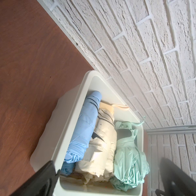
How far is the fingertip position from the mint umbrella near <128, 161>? Roughly 234 mm.
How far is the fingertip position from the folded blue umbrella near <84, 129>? Roughly 111 mm.
